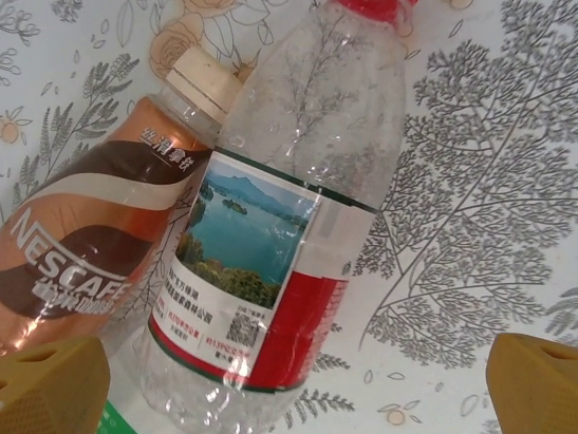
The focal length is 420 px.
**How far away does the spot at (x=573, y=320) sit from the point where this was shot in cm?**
about 16.4cm

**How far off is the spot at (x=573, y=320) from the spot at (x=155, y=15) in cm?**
about 22.4cm

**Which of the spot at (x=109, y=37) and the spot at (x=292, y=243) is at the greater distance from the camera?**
the spot at (x=109, y=37)

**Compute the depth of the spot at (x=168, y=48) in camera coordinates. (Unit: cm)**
about 19.3cm

